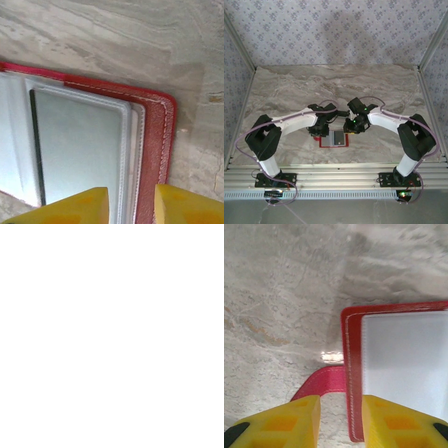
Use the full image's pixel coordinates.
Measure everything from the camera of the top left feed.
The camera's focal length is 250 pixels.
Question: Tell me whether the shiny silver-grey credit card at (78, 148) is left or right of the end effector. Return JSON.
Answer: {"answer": "left"}

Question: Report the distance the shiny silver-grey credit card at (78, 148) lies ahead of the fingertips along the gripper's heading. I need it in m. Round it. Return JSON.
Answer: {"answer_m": 0.04}

